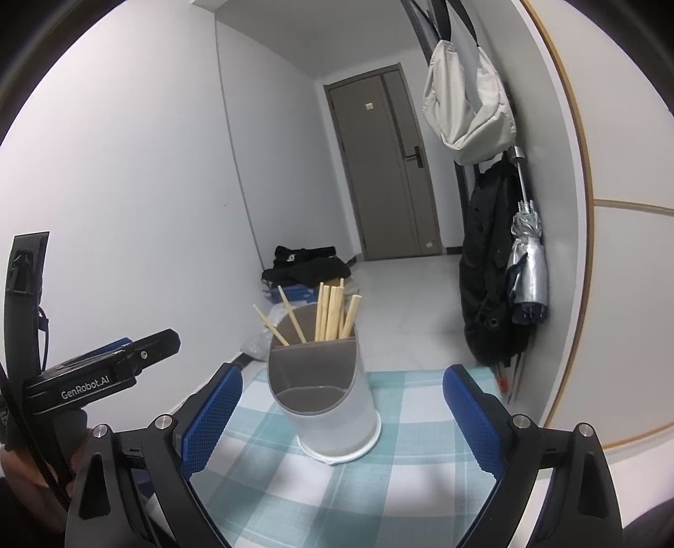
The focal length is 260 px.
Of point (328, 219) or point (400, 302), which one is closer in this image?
point (400, 302)

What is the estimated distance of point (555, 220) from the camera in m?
0.305

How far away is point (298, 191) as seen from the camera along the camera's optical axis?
1.886 meters

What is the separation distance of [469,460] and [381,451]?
0.370ft

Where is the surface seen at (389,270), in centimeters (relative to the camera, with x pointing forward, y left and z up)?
(235.5, -40.7, 20.1)

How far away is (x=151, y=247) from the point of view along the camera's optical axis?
86.5 cm

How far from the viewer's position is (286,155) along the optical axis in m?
1.737

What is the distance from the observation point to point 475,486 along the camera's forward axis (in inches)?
7.73

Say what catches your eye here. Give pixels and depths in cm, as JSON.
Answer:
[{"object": "holder", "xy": [333, 405], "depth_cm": 24.2}]

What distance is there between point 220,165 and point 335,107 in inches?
66.49

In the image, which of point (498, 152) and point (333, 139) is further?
point (333, 139)

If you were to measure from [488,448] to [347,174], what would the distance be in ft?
8.953

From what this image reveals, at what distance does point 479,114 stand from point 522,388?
0.645 meters

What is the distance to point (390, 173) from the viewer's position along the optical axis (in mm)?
2324

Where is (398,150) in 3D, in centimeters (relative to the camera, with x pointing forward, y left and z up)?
(219.3, -51.6, 136.2)

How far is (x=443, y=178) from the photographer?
214.6 cm

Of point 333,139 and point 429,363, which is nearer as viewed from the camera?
point 429,363

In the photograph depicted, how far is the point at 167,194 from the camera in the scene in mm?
913
